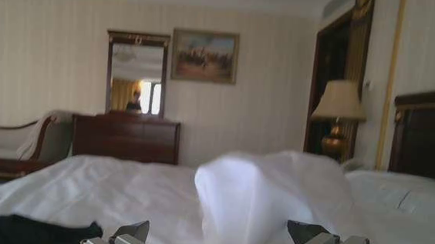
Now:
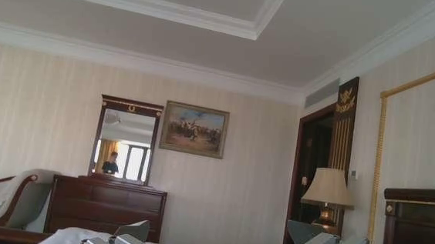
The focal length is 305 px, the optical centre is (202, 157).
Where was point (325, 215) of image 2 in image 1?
[336, 130]
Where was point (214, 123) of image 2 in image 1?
[224, 47]
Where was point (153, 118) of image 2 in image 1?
[161, 49]
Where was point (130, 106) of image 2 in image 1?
[137, 39]
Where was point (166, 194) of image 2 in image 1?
[179, 124]
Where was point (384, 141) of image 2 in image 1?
[400, 44]
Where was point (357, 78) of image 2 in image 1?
out of view
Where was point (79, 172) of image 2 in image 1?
[97, 110]
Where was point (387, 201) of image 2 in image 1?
[397, 108]
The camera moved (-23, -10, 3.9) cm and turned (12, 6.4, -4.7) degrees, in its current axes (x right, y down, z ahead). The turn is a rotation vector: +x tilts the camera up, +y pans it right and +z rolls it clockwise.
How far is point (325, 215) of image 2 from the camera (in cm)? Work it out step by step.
In image 1: (336, 130)
Lens distortion: small
With the camera's turn undone = (336, 130) rotated by (-12, -6.4, 4.7) degrees = (297, 203)
Parallax in x = 297 − 325 = -28 px
Pixels from centre = 297 − 202 = 95 px
Depth = (focal length × move right − pixels from centre × move ahead) / parallax = (305 × (-23) − 95 × 3.9) / (-28) = (-7015 − 370.5) / (-28) = -7385.5 / (-28) = 263.8 cm
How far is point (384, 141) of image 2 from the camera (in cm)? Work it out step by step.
In image 1: (400, 44)
Lens distortion: small
With the camera's turn undone = (400, 44) rotated by (-12, -6.4, 4.7) degrees = (352, 130)
Parallax in x = 352 − 384 = -32 px
Pixels from centre = 352 − 202 = 150 px
Depth = (focal length × move right − pixels from centre × move ahead) / parallax = (305 × (-23) − 150 × 3.9) / (-32) = (-7015 − 585) / (-32) = -7600 / (-32) = 237.5 cm
